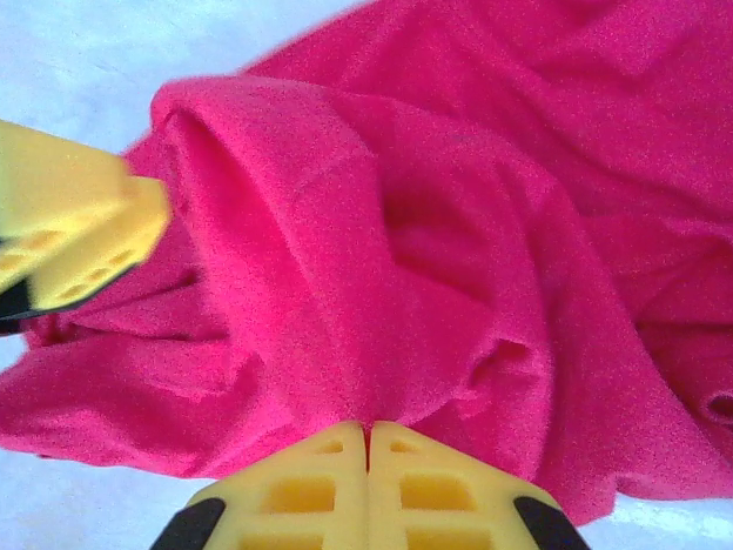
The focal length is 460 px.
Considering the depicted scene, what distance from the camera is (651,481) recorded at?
0.523 feet

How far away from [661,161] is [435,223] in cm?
9.0

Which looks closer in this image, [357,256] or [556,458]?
[357,256]

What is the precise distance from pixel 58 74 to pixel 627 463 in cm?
47.5

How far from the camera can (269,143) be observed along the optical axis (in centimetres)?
13.7

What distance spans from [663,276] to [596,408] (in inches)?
2.30

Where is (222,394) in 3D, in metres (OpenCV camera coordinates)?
(-0.089, 0.074, 0.285)

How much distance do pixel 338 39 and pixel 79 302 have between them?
18.0 centimetres

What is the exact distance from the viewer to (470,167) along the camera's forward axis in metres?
0.19

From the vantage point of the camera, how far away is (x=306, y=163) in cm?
13.8

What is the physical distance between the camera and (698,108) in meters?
0.17

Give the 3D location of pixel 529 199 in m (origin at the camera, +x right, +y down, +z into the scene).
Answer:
(0.067, -0.031, 0.190)

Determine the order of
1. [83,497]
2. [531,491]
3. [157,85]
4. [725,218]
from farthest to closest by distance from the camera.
[83,497]
[157,85]
[725,218]
[531,491]

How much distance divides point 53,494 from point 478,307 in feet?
1.56

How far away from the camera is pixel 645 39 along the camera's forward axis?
0.577 ft

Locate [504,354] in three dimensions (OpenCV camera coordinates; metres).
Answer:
(0.056, 0.032, 0.189)

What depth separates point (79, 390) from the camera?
30.6 centimetres

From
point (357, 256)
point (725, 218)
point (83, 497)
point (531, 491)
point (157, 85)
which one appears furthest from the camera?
point (83, 497)

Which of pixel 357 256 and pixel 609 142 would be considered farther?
pixel 609 142

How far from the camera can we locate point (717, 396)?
6.22 inches

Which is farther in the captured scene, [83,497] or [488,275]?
[83,497]

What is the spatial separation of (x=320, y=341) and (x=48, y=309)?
0.12 meters

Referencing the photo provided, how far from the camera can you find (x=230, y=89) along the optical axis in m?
0.15
